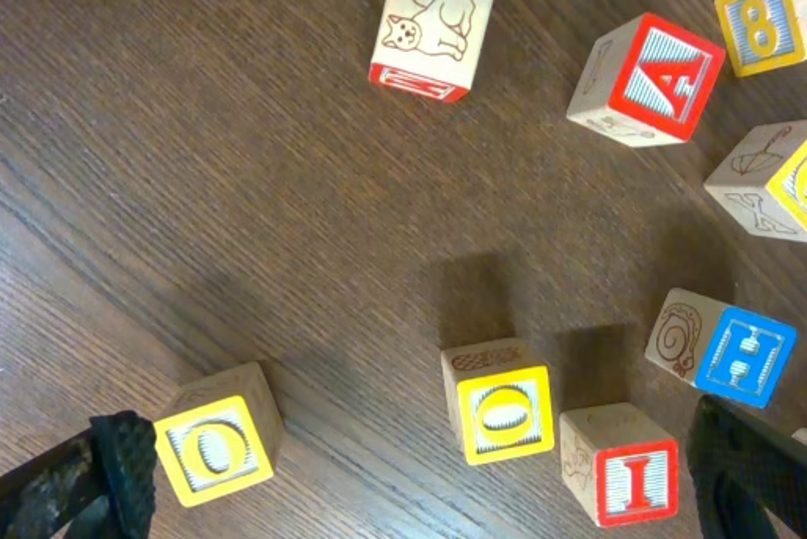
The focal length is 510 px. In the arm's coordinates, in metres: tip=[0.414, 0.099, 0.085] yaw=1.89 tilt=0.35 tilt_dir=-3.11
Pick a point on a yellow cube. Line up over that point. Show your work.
Yellow cube: at (496, 388)
Where the gripper would land: (375, 317)
Error right in the image ≈ 0.038 m
Error up in the image ≈ -0.017 m
Image right, in the arm's axes = (cos(yaw), sin(yaw)) = (cos(1.89), sin(1.89)) = (-0.314, 0.949)
Image up, in the arm's axes = (-sin(yaw), cos(yaw)) = (-0.949, -0.314)
Move = error right * image right + error up * image up = 0.038 * (-0.314, 0.949) + (-0.017) * (-0.949, -0.314) = (0.004, 0.041) m
Target = tip + move = (0.414, 0.099) + (0.004, 0.041) = (0.418, 0.140) m
Length of the move = sqrt(0.004^2 + 0.041^2) = 0.041 m
Already lined up (within 0.02 m)? 0.041 >= 0.02, so no
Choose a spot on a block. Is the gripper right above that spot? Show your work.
Block: at (647, 82)
Where the gripper would land: (375, 317)
Error right in the image ≈ 0.084 m
Error up in the image ≈ 0.081 m
Image right, in the arm's axes = (cos(yaw), sin(yaw)) = (cos(1.89), sin(1.89)) = (-0.314, 0.949)
Image up, in the arm's axes = (-sin(yaw), cos(yaw)) = (-0.949, -0.314)
Move = error right * image right + error up * image up = 0.084 * (-0.314, 0.949) + 0.081 * (-0.949, -0.314) = (-0.103, 0.054) m
Target = tip + move = (0.414, 0.099) + (-0.103, 0.054) = (0.311, 0.153) m
Length of the move = sqrt((-0.103)^2 + 0.054^2) = 0.116 m
Lined up (within 0.02 m)? 0.116 >= 0.02, so no
